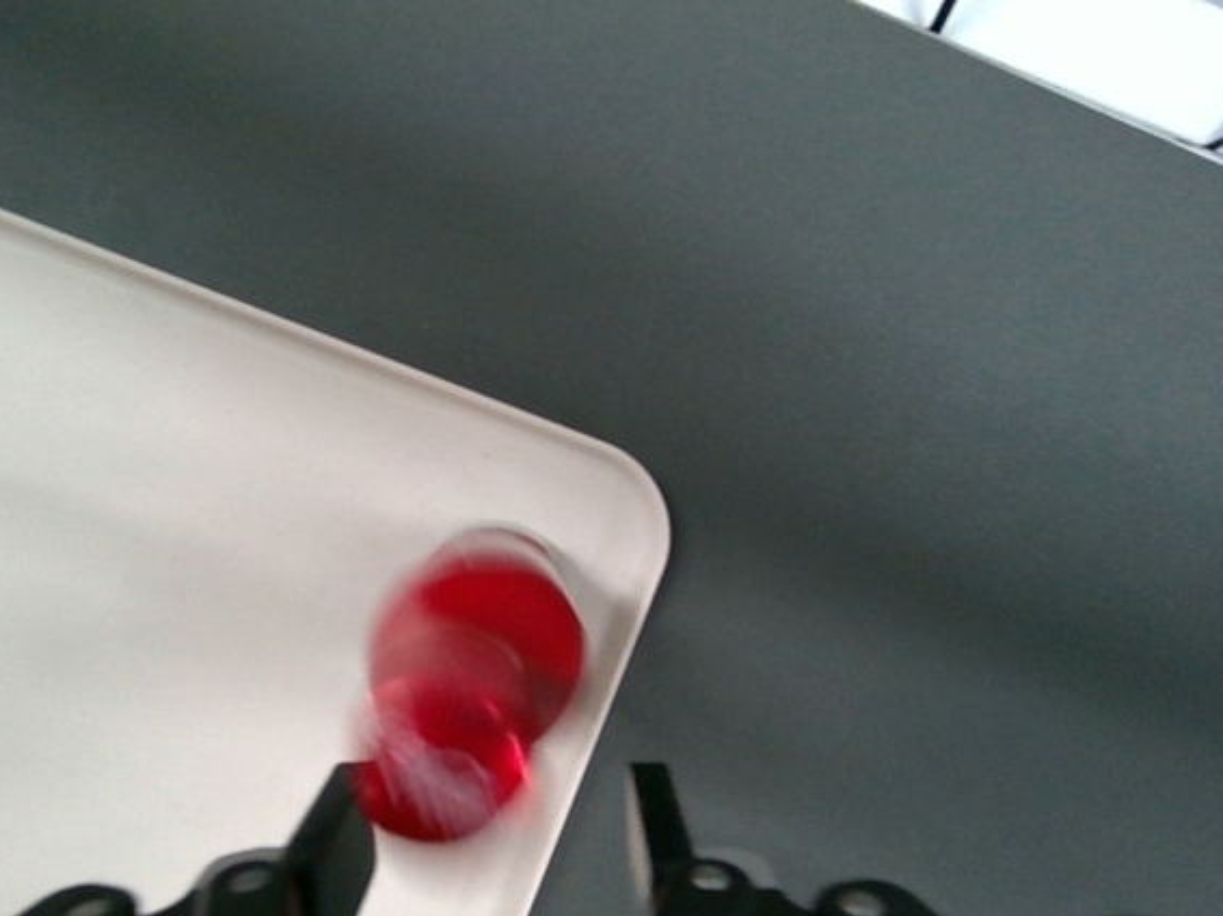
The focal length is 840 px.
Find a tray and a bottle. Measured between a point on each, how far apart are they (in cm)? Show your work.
Tray: at (139, 502), depth ≈ 30.2 cm
Bottle: at (476, 647), depth ≈ 15.7 cm
Offset across the image ≈ 13.8 cm
Depth offset = 30.2 - 15.7 = 14.5 cm
Total distance = sqrt(offset across the image^2 + depth offset^2) = sqrt(13.8^2 + 14.5^2) = 20.0 cm
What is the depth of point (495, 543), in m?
0.308
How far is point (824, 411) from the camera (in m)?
0.316
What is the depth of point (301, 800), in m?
0.308
